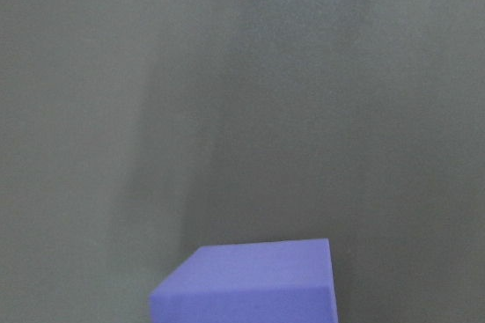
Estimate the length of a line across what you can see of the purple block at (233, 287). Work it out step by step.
Real size ≈ 5.6 cm
Edges: (157, 287), (333, 287)
Apparent size = 333 - 157 = 176 px
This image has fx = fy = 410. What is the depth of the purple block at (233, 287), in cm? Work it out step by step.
Distance from the camera = focal length · real size / apparent size = 410 · 5.6 / 176 = 13.0 cm
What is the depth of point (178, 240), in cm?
18.5
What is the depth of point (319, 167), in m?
0.19
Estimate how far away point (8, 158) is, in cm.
18.5
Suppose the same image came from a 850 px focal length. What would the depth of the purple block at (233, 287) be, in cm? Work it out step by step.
Distance from the camera = focal length · real size / apparent size = 850 · 5.6 / 176 = 27.0 cm
